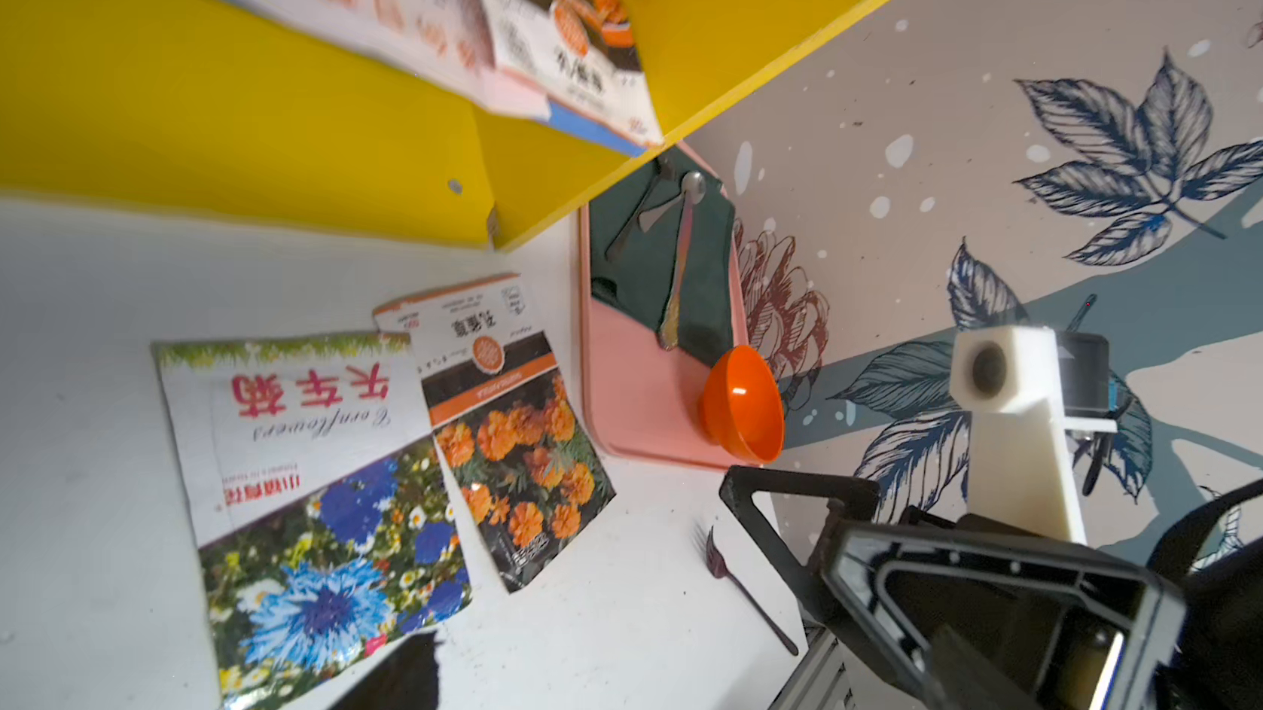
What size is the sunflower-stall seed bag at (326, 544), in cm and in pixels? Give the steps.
True size ≈ 14.5 cm
Edge pixels: (287, 340), (349, 664)
Size in pixels = √((349 − 287)² + (664 − 340)²) = 330 px
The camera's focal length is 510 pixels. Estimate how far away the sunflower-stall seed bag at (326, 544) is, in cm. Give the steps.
Depth = focal length × true size ÷ size in pixels = 510 × 14.5 ÷ 330 = 22.4 cm
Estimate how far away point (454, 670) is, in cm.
27.0
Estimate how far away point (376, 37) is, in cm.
15.0
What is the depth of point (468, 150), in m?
0.354
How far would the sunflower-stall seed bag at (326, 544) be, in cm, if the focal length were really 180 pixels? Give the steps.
Depth = focal length × true size ÷ size in pixels = 180 × 14.5 ÷ 330 = 7.9 cm
